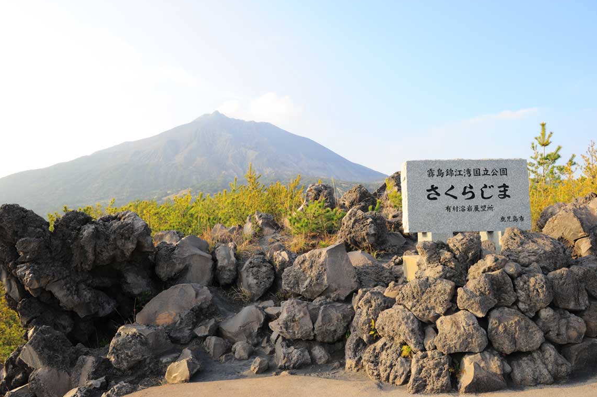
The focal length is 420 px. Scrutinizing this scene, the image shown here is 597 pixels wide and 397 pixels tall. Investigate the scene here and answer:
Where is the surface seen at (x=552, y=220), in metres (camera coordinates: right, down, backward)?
(3.94, 0.34, -6.45)

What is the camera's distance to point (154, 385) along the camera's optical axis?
4.64m

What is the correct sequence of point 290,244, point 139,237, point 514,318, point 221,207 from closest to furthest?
point 514,318 < point 139,237 < point 290,244 < point 221,207

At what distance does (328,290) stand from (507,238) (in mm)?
2340

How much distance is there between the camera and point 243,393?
4.13m

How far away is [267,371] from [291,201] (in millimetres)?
5232

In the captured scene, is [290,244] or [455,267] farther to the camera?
[290,244]

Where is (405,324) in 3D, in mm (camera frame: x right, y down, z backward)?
(1116, 1315, -4336)

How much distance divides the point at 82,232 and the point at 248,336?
2.69m

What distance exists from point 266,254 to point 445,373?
11.9 feet

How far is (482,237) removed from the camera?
6.39 metres

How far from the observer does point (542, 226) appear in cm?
729

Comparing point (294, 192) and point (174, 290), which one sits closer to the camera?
point (174, 290)

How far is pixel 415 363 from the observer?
416cm

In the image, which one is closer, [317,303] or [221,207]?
[317,303]

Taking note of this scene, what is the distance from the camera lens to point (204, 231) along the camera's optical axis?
8.56 m

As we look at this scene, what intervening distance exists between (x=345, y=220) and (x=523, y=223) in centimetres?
272

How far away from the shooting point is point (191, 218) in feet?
28.3

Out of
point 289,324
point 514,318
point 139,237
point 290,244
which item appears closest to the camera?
point 514,318

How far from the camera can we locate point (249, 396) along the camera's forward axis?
4.06 meters

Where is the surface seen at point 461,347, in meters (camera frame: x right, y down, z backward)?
(1.60, 1.46, -4.07)

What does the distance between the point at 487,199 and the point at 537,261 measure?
1.55 m

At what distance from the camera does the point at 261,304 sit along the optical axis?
602 cm
